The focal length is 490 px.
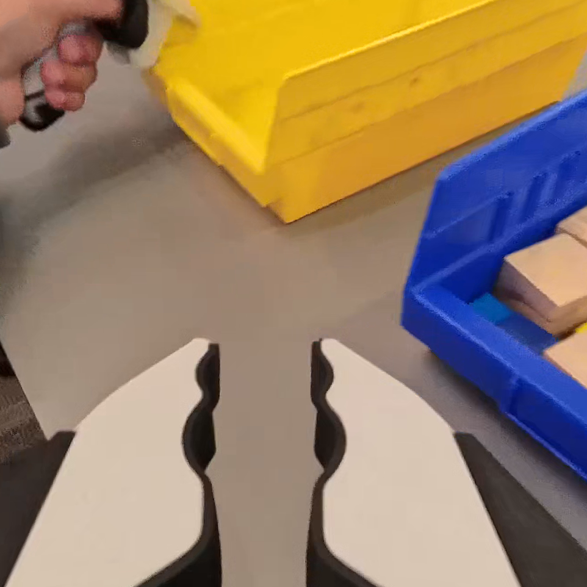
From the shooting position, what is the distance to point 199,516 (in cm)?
7.0

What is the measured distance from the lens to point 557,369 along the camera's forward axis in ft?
0.661

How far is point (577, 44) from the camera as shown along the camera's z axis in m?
0.405

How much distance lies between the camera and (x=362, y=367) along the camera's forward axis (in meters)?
0.112

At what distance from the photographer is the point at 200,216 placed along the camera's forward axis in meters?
0.368

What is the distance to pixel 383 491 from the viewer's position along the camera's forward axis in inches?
3.04

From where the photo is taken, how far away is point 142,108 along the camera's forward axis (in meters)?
0.487

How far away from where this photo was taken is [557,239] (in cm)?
27.0

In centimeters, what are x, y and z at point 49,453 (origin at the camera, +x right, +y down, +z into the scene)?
(-4.4, 2.9, 8.1)

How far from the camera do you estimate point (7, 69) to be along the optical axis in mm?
342
